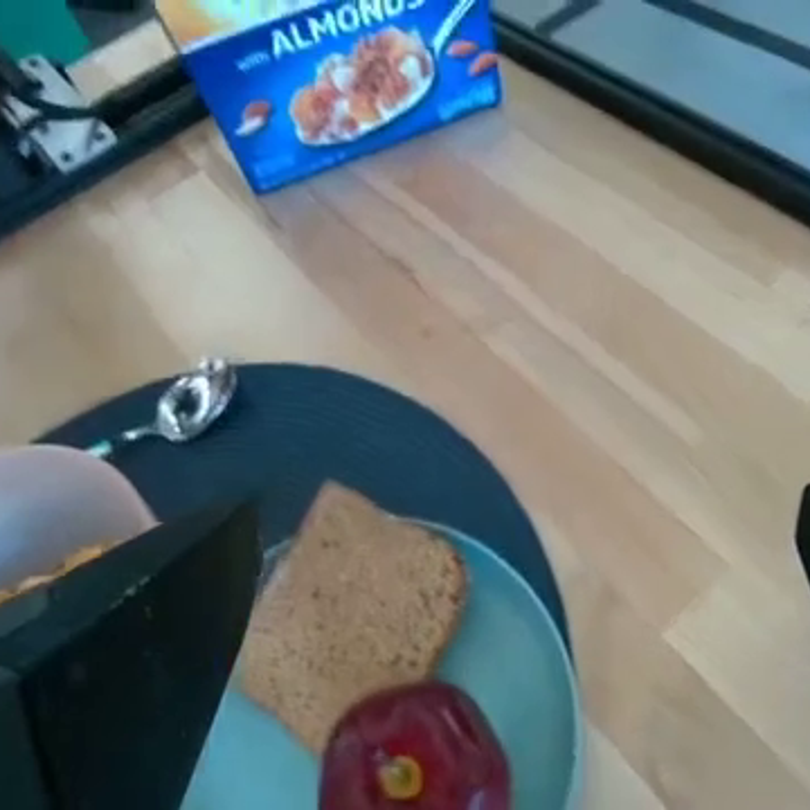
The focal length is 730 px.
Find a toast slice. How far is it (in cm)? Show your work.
Position in the image: (363, 597)
Opposite edges: (292, 731), (409, 525)
Size in pixels = sqrt((409 - 292)^2 + (731 - 525)^2) = 237 px
Physical size: about 10.1 cm
Depth = focal length * physical size / size in pixels = 730 * 10.1 / 237 = 31.1 cm
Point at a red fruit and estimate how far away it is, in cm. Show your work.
Position in the image: (412, 757)
Opposite edges: (329, 745), (498, 745)
Size in pixels = 498 - 329 = 169 px
Physical size: about 5.8 cm
Depth = focal length * physical size / size in pixels = 730 * 5.8 / 169 = 25.1 cm
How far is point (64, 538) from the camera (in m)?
0.379
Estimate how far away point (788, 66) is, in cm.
183.1
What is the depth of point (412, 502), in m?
0.381
